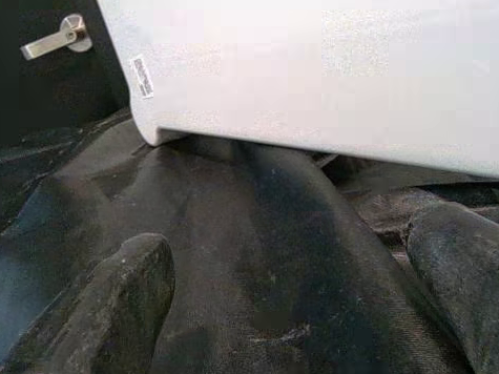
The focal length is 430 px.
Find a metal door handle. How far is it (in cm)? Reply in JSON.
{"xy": [55, 38], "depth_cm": 71.0}
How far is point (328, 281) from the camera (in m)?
0.142
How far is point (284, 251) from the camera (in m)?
0.172
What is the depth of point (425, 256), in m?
0.095
